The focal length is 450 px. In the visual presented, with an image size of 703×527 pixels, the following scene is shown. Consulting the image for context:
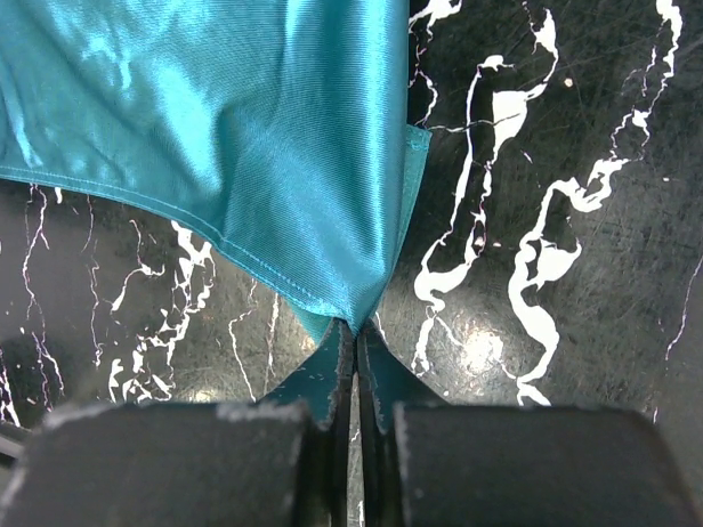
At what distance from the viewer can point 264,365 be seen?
238 millimetres

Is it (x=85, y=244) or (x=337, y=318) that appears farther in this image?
(x=85, y=244)

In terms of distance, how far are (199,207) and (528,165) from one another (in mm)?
149

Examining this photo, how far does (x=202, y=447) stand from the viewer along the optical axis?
33 mm

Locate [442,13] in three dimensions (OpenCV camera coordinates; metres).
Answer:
(0.035, -0.096, 0.170)

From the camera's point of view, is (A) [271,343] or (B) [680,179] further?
(A) [271,343]

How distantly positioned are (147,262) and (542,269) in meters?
0.201

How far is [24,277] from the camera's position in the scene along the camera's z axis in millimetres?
282

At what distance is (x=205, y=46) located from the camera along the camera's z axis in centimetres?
19.3

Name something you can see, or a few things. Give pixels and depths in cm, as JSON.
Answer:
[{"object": "cloth", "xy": [242, 128], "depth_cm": 20.0}]

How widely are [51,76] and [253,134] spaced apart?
4.79 inches

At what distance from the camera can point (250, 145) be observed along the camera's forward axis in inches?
7.84

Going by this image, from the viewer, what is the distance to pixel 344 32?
0.546 feet

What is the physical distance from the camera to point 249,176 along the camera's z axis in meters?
0.200

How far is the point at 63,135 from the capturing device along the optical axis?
0.240m

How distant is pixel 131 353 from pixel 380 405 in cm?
23.6

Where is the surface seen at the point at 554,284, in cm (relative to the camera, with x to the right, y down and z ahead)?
(8.3, 0.9, 18.1)
